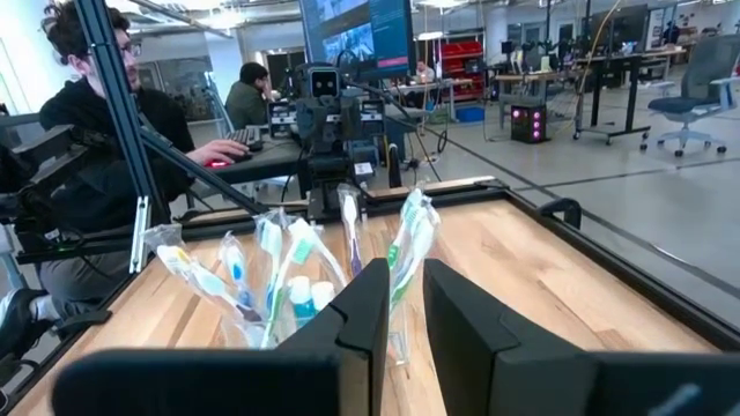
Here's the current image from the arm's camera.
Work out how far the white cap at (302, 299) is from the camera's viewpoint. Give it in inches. Its depth is about 14.8 inches.
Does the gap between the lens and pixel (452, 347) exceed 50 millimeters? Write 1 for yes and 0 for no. 1
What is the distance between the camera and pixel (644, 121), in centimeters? About 473.4 centimeters.
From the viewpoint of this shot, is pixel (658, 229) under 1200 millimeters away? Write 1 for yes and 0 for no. 0
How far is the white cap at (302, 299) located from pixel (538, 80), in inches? About 220.6 inches apart.
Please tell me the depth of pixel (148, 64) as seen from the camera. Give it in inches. 170.8 inches, roughly.
